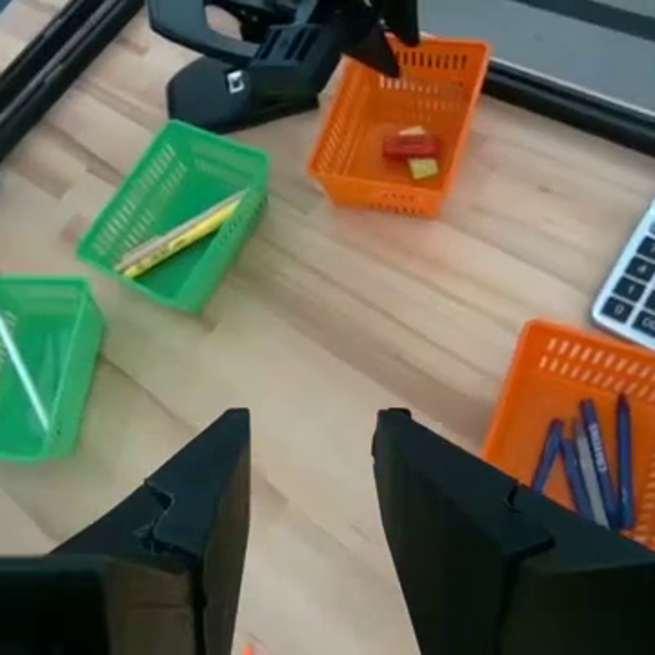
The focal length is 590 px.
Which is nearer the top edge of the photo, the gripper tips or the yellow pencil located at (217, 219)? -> the yellow pencil located at (217, 219)
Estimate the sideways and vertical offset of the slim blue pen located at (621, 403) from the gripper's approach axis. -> 0.234 m right; 0.131 m down
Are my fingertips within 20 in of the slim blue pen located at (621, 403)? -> yep
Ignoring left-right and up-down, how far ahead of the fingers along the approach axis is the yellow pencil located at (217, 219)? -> about 0.422 m
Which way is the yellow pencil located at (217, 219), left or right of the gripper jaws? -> left
